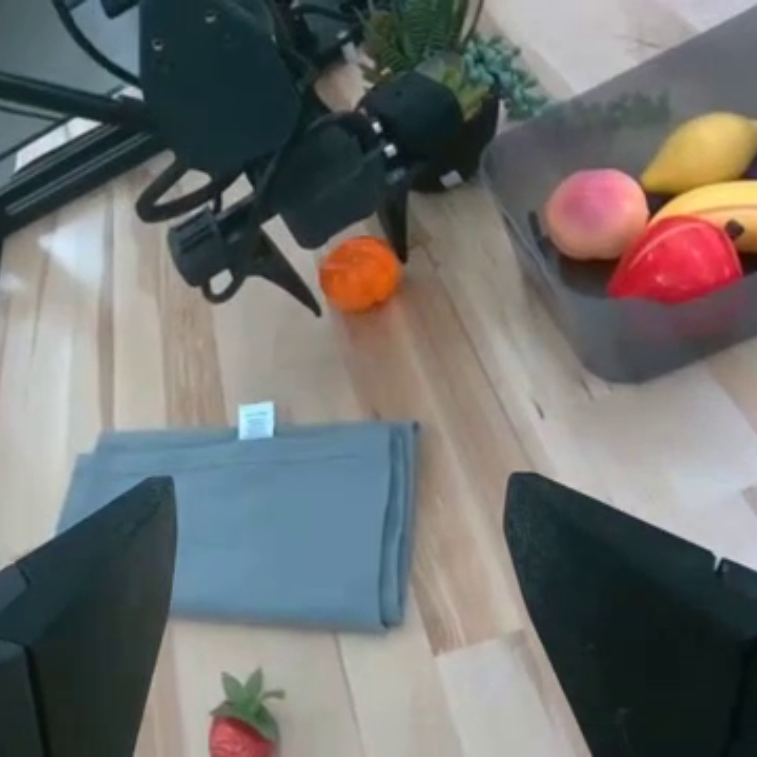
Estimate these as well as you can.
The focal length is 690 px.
1. Turning the picture 90 degrees anticlockwise into portrait, which half would hold the strawberry @ 242,722, the top or bottom?
Bottom.
2. Which vertical rule-of-thirds line is the strawberry @ 242,722 nearer to: right or left?
Left.
